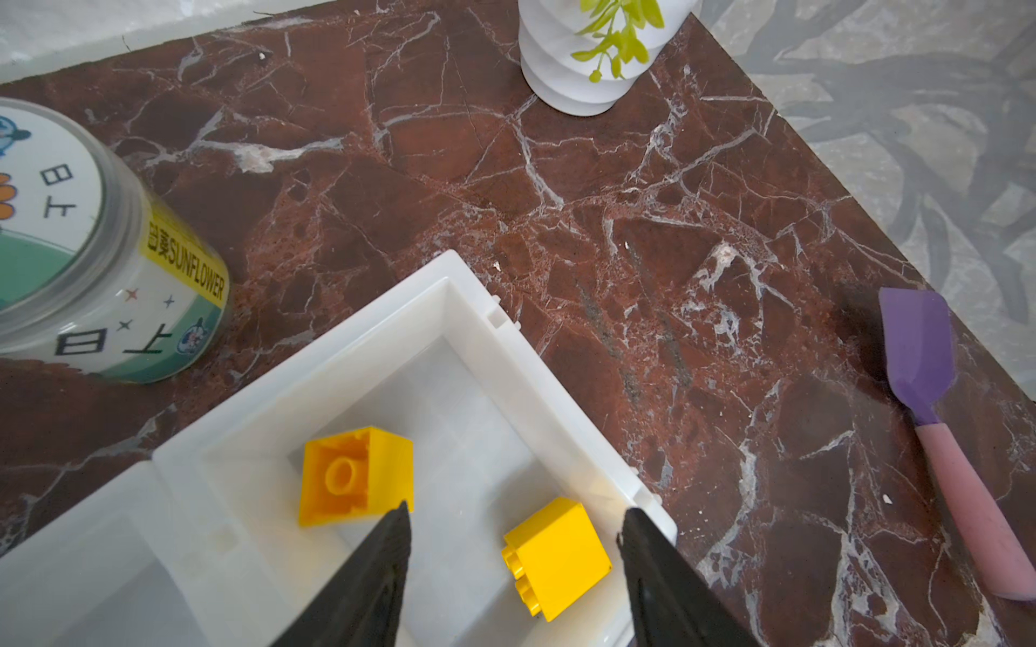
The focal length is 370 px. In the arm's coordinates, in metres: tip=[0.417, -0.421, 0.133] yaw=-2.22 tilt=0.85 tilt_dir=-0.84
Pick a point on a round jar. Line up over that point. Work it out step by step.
Round jar: at (84, 253)
Where the gripper would land: (469, 499)
Offset right in the picture ≈ -0.139 m
Offset up in the picture ≈ 0.078 m
Picture right, in the arm's axes = (cos(yaw), sin(yaw)) = (cos(-2.22), sin(-2.22)) = (-0.605, -0.797)
Picture up, in the arm's axes = (-sin(yaw), cos(yaw)) = (0.797, -0.605)
Move = offset right × picture right + offset up × picture up = -0.139 × (-0.605, -0.797) + 0.078 × (0.797, -0.605) = (0.146, 0.064) m
Goal = tip + move = (0.417, -0.421) + (0.146, 0.064) = (0.563, -0.357) m
Distance to move = √(0.146² + 0.064²) = 0.159 m
Lined up before the move (within 0.02 m)? 0.159 ≥ 0.02, so no
